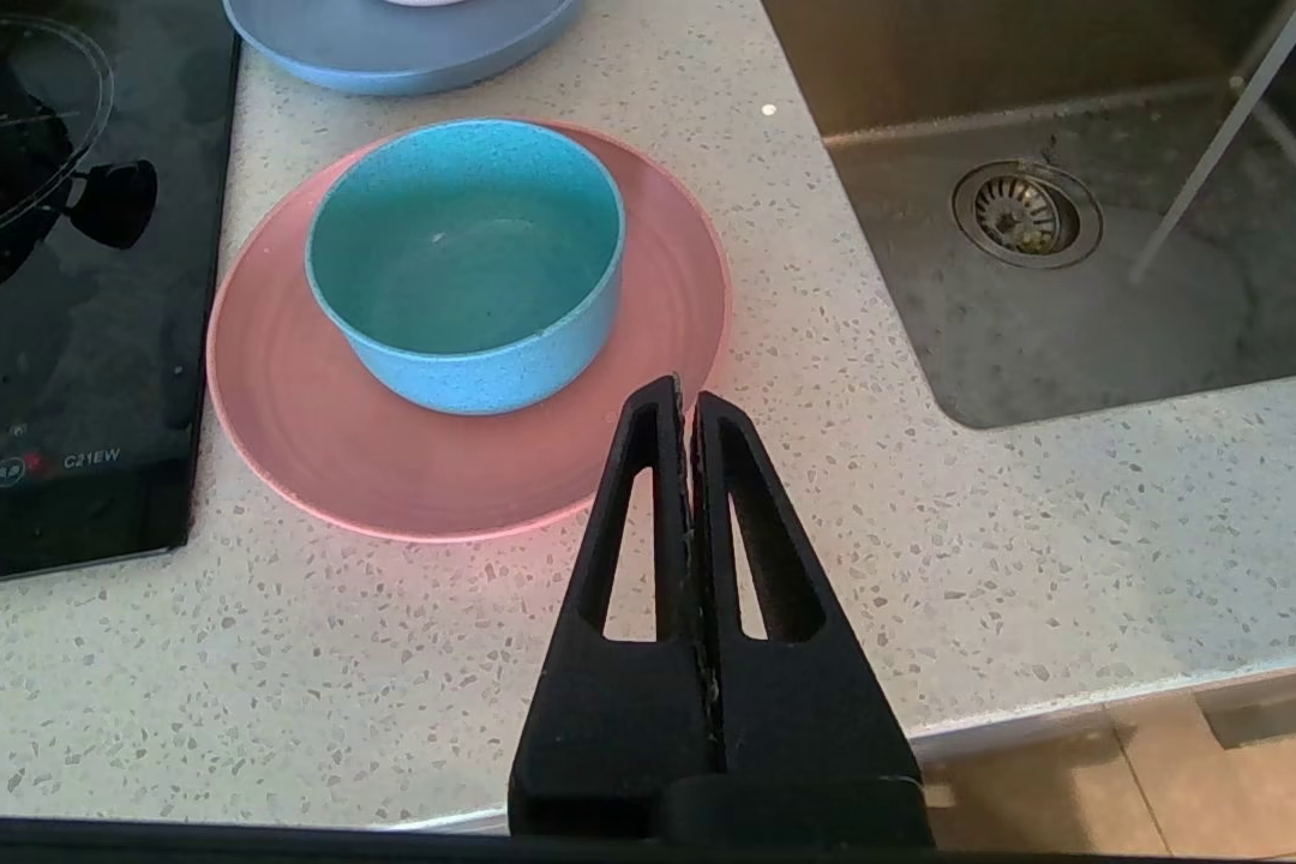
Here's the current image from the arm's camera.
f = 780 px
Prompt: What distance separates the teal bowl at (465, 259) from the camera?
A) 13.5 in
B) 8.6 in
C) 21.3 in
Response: A

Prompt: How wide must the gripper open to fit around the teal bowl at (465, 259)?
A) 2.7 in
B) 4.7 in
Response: B

